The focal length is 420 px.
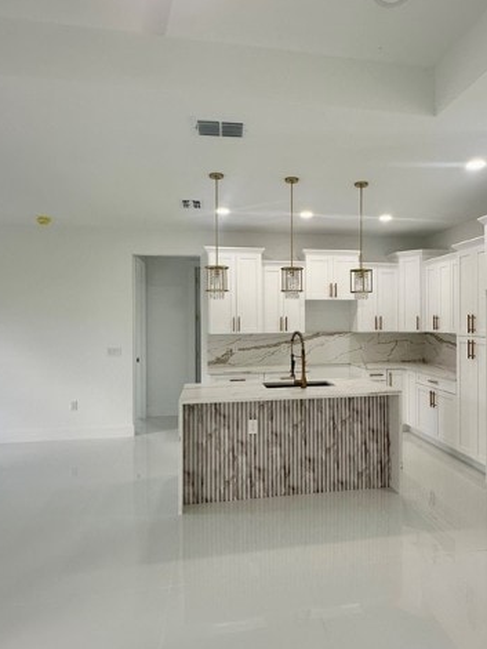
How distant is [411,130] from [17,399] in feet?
19.1

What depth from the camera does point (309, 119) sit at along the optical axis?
2.49 meters

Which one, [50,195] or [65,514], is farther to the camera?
[50,195]

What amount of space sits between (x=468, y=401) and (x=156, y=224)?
449cm

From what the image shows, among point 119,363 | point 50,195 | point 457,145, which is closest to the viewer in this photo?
point 457,145

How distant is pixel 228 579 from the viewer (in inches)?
103

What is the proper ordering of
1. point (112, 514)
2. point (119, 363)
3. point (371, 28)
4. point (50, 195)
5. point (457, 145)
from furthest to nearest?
point (119, 363) → point (50, 195) → point (112, 514) → point (457, 145) → point (371, 28)

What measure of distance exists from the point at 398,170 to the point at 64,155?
2.72m

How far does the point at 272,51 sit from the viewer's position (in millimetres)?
2312

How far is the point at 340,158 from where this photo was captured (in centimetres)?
328

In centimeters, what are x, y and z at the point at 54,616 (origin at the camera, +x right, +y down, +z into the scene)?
(-98, 155, 240)

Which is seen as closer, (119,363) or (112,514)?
(112,514)

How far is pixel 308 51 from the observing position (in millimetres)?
2312

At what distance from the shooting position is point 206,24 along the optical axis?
7.05 ft

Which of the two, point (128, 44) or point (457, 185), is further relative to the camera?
point (457, 185)

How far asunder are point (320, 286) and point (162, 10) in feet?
15.4

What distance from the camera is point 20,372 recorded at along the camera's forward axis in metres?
6.11

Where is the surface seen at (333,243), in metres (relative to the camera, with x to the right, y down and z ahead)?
(1.41, -1.25, 6.39)

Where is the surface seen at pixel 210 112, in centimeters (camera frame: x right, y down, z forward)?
(-17, -123, 249)

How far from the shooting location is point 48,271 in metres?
6.14

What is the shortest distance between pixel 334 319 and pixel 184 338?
2.68 metres

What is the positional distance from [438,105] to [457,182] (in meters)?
1.65

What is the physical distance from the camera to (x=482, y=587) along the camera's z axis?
2359mm
